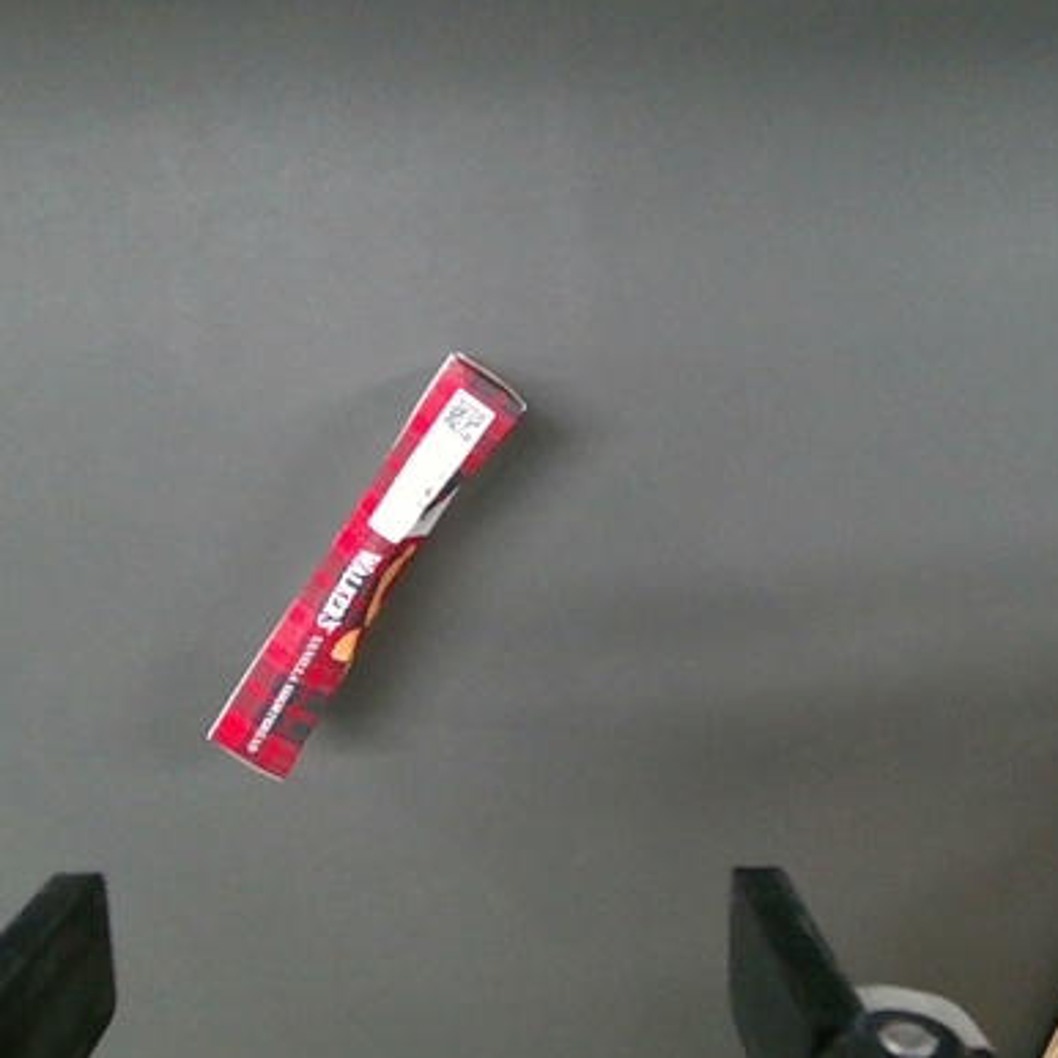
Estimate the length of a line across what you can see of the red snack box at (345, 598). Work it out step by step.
Real size ≈ 21.8 cm
Opposite edges: (242, 758), (493, 372)
Size in pixels = sqrt((493 - 242)^2 + (758 - 372)^2) = 460 px
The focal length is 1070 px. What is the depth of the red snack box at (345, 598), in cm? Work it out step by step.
Depth = focal length * real size / size in pixels = 1070 * 21.8 / 460 = 50.7 cm
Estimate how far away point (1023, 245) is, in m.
0.541
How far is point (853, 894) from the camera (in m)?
0.605
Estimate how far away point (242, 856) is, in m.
0.593
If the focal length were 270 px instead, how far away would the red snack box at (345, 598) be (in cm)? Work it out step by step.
Depth = focal length * real size / size in pixels = 270 * 21.8 / 460 = 12.8 cm
